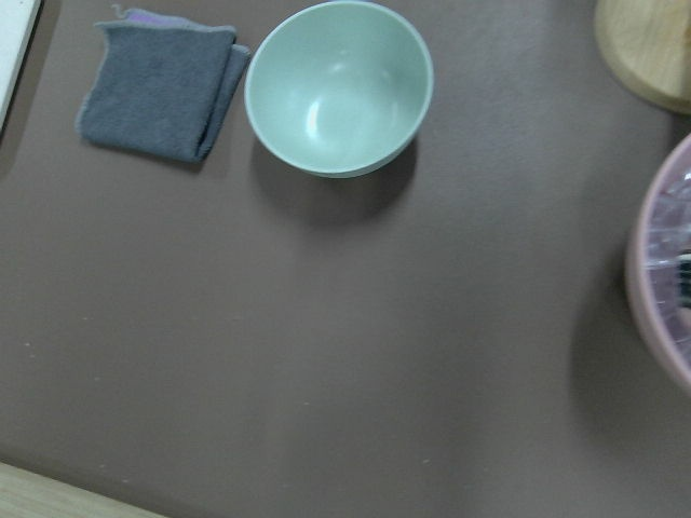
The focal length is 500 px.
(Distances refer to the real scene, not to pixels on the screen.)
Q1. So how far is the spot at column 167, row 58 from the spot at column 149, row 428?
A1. Estimated: 31.2 cm.

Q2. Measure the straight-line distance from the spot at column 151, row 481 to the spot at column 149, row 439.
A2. About 3.0 cm, straight-line.

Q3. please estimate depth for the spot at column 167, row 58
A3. The camera is 43.9 cm from the spot at column 167, row 58.

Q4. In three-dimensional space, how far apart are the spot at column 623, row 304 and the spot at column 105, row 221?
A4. I get 40.9 cm.

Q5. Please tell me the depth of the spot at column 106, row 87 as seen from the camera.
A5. Looks like 44.8 cm.

